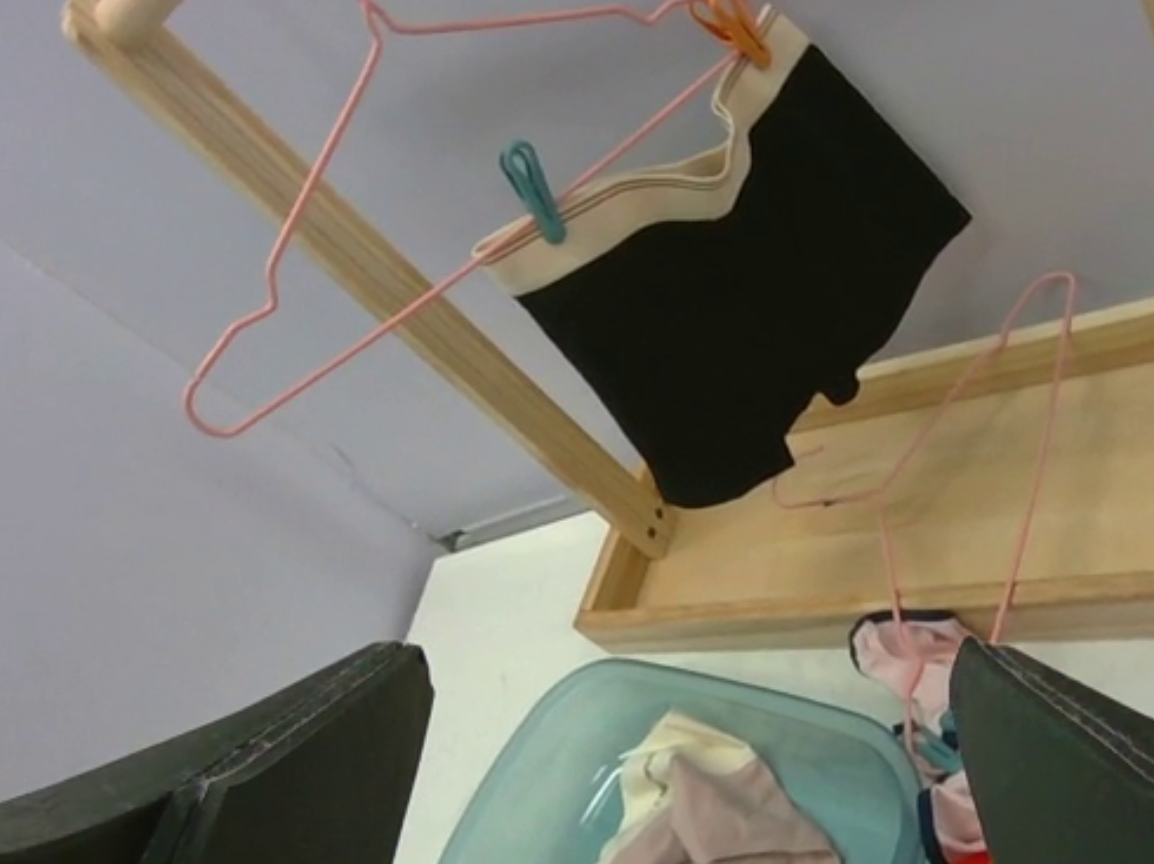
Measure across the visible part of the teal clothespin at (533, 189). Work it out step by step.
True size: about 5.8 cm
Edge pixels: (511, 146), (560, 243)
Apparent size = sqrt((560 - 511)^2 + (243 - 146)^2) = 109 px
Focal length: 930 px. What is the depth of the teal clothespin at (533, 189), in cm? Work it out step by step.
Depth = focal length * true size / apparent size = 930 * 5.8 / 109 = 49.5 cm
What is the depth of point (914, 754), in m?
0.549
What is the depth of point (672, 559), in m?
0.852
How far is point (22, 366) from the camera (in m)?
0.817
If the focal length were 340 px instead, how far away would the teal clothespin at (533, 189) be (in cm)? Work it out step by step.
Depth = focal length * true size / apparent size = 340 * 5.8 / 109 = 18.1 cm
